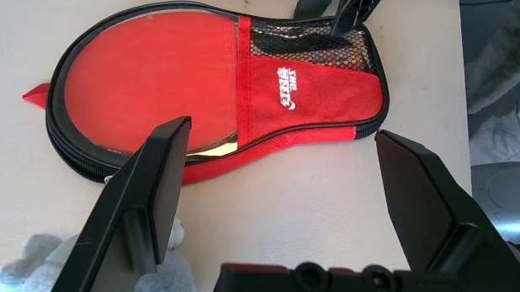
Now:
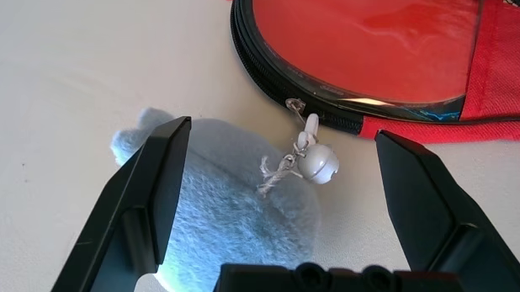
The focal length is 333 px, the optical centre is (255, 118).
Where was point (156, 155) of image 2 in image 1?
on the gripper
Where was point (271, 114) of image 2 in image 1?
hidden
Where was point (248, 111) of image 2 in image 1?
hidden
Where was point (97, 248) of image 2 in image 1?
on the gripper
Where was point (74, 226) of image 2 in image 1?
out of view
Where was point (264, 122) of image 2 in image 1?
hidden
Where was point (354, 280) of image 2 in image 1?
on the gripper
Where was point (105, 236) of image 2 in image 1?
on the gripper
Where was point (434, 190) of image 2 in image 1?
on the gripper
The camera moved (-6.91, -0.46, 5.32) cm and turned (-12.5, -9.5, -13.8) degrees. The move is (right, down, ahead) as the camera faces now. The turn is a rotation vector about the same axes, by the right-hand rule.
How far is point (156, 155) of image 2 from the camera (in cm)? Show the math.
Match in image 1: it moves with the camera, so can't triangulate
Depth by eye ≈ 9.4 cm
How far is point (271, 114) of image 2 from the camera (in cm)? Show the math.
Match in image 1: hidden, so can't triangulate
Depth by eye ≈ 20.0 cm
